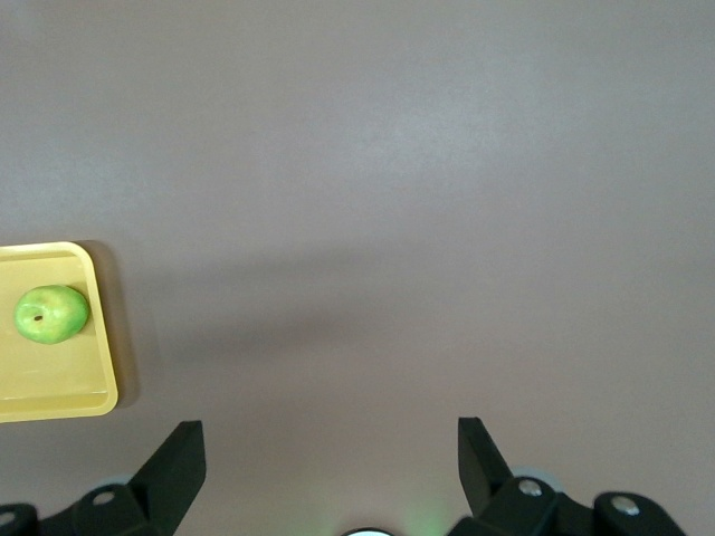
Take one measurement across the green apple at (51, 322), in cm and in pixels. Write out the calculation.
Real span ≈ 8.1 cm
Edges: (51, 285), (51, 344)
Apparent span = 344 − 285 = 59 px
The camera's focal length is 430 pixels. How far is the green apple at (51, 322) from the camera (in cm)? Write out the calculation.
Depth = focal length × real span ÷ apparent span = 430 × 8.1 ÷ 59 = 59.0 cm
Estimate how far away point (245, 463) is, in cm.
68.3
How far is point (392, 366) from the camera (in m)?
0.646
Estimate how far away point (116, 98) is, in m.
0.584
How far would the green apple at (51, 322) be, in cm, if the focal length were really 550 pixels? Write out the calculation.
Depth = focal length × real span ÷ apparent span = 550 × 8.1 ÷ 59 = 75.5 cm
